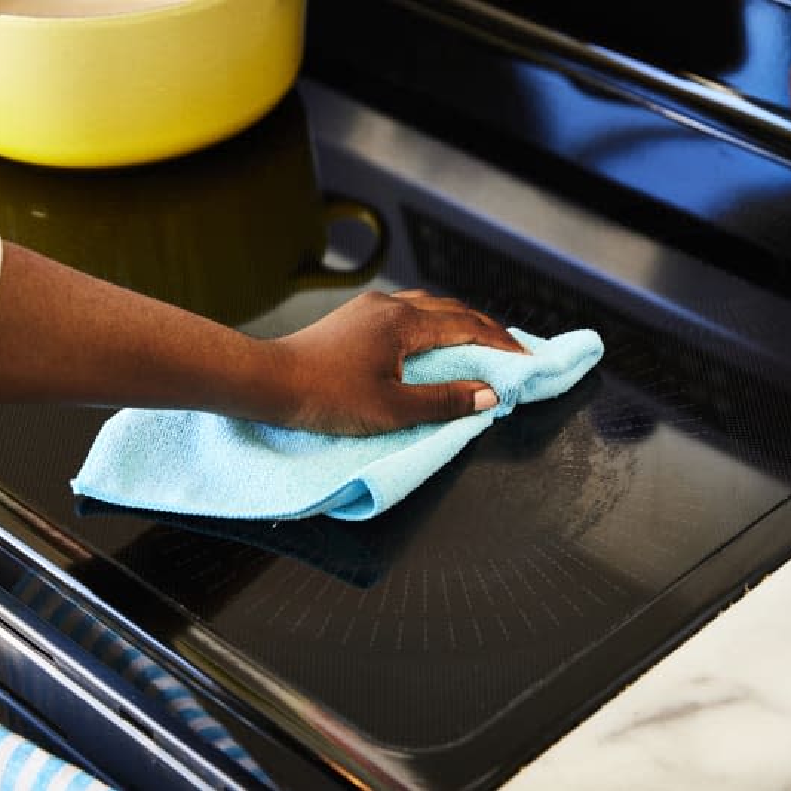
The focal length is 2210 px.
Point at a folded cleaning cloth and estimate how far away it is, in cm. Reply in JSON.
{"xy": [316, 459], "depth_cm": 126.8}
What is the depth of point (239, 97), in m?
1.57
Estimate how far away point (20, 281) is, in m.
1.13
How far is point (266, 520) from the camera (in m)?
1.25
